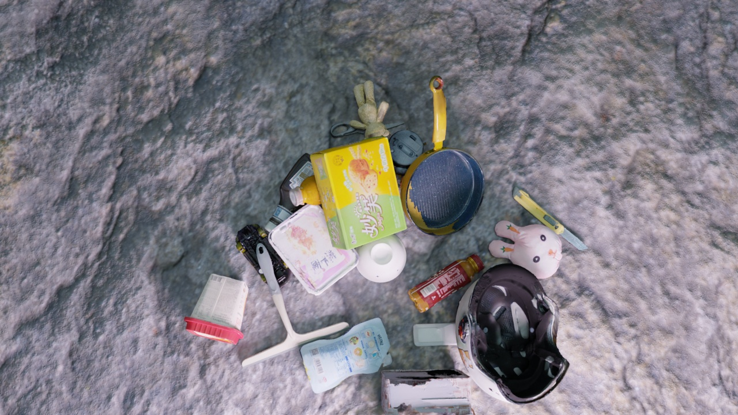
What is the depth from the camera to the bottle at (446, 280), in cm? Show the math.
Edge pixels: (413, 303), (481, 259)
Real size parallel to the image plane ≈ 17.7 cm
Apparent size = sqrt((481 - 413)^2 + (303 - 259)^2) = 81 px
Focal length ≈ 530 px
Depth = focal length * real size / apparent size = 530 * 17.7 / 81 = 115.8 cm
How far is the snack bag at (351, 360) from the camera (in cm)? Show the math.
Edge pixels: (305, 370), (388, 339)
Real size parallel to the image plane ≈ 19.1 cm
Apparent size = sqrt((388 - 305)^2 + (370 - 339)^2) = 89 px
Depth = focal length * real size / apparent size = 530 * 19.1 / 89 = 113.7 cm
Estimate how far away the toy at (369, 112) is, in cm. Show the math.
Edge pixels: (369, 80), (369, 138)
Real size parallel to the image plane ≈ 13.2 cm
Apparent size = 138 - 80 = 58 px
Depth = focal length * real size / apparent size = 530 * 13.2 / 58 = 120.6 cm
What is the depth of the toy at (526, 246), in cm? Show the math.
Edge pixels: (494, 228), (560, 262)
Real size parallel to the image plane ≈ 16.6 cm
Apparent size = sqrt((560 - 494)^2 + (262 - 228)^2) = 74 px
Depth = focal length * real size / apparent size = 530 * 16.6 / 74 = 118.9 cm
